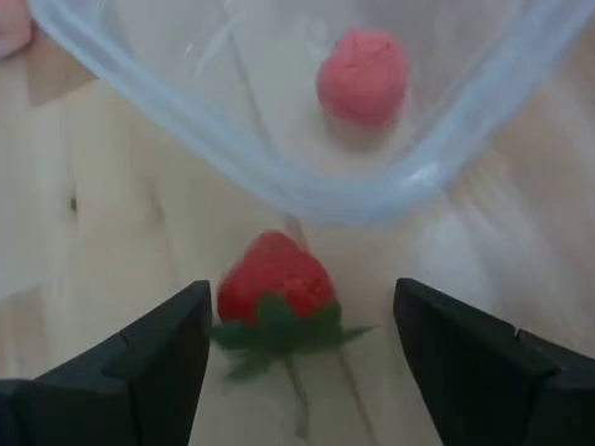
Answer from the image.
Please give the horizontal and the vertical move that line up the jaws with the red strawberry near x=279, y=270.
Answer:
left: 0.7 cm, up: 0.4 cm
Along the direction of approach, how far does the red strawberry near x=279, y=270 lie ahead of the tips?
Answer:
0.6 cm
